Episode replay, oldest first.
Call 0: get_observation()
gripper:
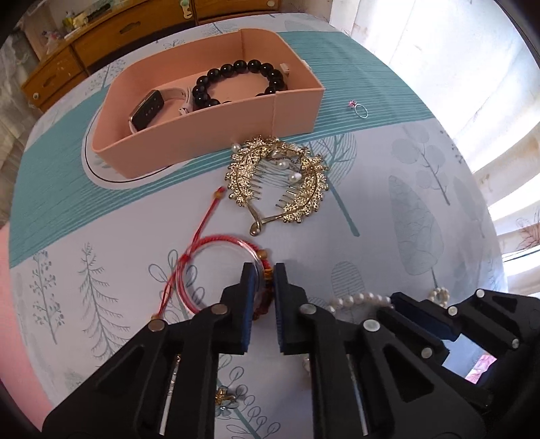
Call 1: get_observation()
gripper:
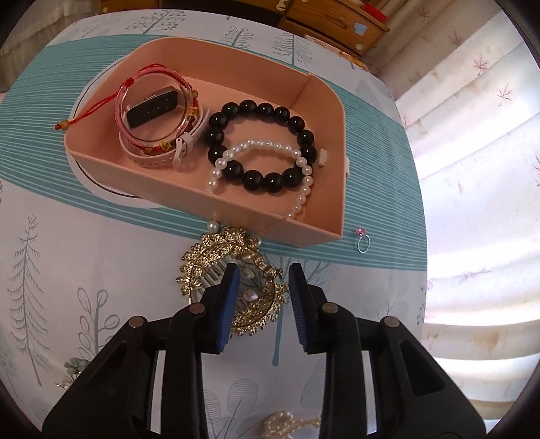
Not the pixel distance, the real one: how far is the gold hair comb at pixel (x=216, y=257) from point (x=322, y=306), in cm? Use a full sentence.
Between the gold hair comb at pixel (x=216, y=257) and point (x=322, y=306), the distance is 7.3 centimetres.
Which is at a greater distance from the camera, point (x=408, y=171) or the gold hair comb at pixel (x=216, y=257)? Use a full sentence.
Checking point (x=408, y=171) against the gold hair comb at pixel (x=216, y=257), the farther from the camera turns out to be point (x=408, y=171).
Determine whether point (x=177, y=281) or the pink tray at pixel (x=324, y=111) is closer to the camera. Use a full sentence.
Of point (x=177, y=281) and the pink tray at pixel (x=324, y=111), the lower depth value goes to point (x=177, y=281).
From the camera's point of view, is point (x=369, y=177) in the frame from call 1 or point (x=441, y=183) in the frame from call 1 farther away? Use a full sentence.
Between point (x=441, y=183) in the frame from call 1 and point (x=369, y=177) in the frame from call 1, the object deeper in the scene is point (x=441, y=183) in the frame from call 1.
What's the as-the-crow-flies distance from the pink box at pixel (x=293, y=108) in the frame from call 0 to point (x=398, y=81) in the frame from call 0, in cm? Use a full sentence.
distance from the pink box at pixel (x=293, y=108) in the frame from call 0 to point (x=398, y=81) in the frame from call 0 is roughly 21.0 centimetres
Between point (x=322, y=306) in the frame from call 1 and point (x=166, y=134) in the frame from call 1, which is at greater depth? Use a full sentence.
Of point (x=322, y=306) in the frame from call 1 and point (x=166, y=134) in the frame from call 1, the one with the larger depth is point (x=166, y=134) in the frame from call 1.
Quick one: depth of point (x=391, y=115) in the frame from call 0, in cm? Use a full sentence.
In camera coordinates, point (x=391, y=115) in the frame from call 0 has a depth of 17.4 centimetres.
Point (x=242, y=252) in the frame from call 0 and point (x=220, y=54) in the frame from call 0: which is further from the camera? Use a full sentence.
Comparing point (x=242, y=252) in the frame from call 0 with point (x=220, y=54) in the frame from call 0, the object at greater depth is point (x=220, y=54) in the frame from call 0.
